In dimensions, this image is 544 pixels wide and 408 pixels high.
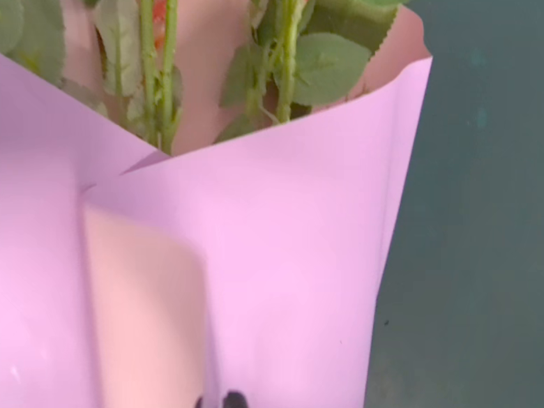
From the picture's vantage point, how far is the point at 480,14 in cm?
35.0

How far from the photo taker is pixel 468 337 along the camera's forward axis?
0.364 m

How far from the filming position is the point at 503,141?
0.382 m

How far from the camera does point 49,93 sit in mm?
135

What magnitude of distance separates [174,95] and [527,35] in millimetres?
341

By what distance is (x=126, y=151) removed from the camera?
0.148 meters

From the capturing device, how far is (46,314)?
6.09 inches

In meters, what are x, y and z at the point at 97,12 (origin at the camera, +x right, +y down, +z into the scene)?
(-0.065, -0.067, 0.163)

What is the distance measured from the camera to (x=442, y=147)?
32.9cm

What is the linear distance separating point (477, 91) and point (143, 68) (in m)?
0.270

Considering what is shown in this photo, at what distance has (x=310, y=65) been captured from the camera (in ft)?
0.583

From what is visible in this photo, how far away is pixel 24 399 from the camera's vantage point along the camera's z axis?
0.516 feet

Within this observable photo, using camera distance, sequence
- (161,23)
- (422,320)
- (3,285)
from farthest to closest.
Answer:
(422,320) > (161,23) > (3,285)

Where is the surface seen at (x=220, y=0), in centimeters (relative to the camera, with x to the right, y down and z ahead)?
(-2.2, -7.9, 18.6)

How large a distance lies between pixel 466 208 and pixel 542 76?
153mm

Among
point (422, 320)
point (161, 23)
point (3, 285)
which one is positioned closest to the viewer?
point (3, 285)

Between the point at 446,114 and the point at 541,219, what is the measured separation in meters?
0.165

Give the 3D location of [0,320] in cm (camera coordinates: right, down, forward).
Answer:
(-9.0, 3.6, 14.8)

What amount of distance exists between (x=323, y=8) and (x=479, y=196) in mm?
236

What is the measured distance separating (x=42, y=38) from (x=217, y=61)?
71 mm

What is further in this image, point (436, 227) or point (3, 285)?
point (436, 227)

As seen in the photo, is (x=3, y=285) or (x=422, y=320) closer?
(x=3, y=285)

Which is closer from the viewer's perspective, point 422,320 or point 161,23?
point 161,23
